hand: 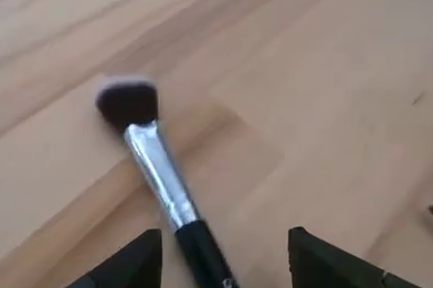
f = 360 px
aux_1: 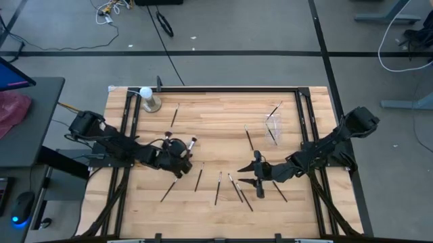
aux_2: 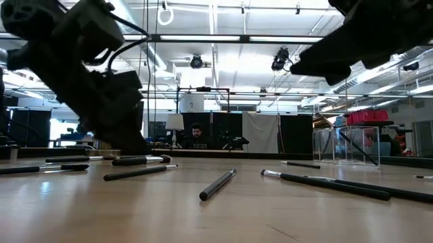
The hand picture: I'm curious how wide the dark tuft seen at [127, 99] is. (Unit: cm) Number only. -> 2.4
